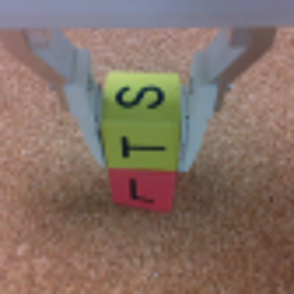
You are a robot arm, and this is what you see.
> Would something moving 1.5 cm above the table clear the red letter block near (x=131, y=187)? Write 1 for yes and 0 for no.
0
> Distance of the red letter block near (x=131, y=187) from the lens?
Maybe 19.4 cm.
